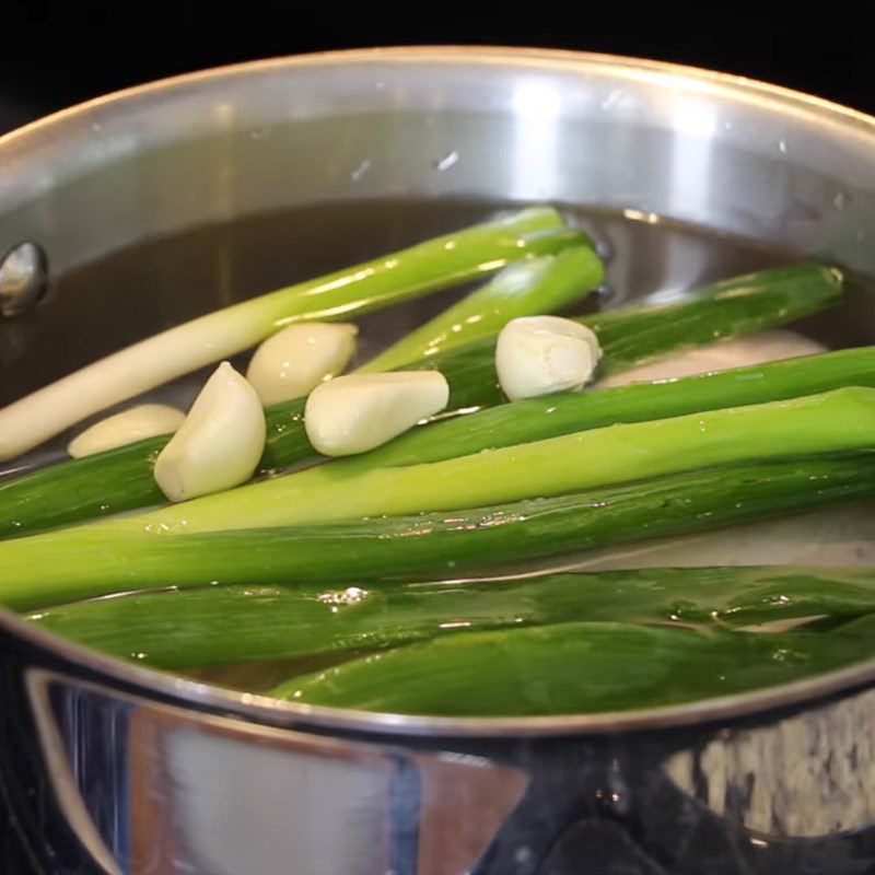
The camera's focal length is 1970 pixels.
Between the peeled garlic clove at (371, 409) and the scallion stalk at (498, 305), the one more in the foreground is the peeled garlic clove.
Of the surface at (118, 334) and the surface at (537, 508), the more distant from the viewpoint is the surface at (118, 334).
The distance from the camera to the green onion at (666, 325) is 18.1 in.
Measured from the camera, the farther of the surface at (514, 547) and the surface at (451, 736) is the surface at (514, 547).
The distance from the green onion at (666, 325) to the scallion stalk at (498, 305) is 1.6 in.
Measured in 3D, the distance from the peeled garlic clove at (371, 409) to the surface at (514, 547) is 1.7 in.
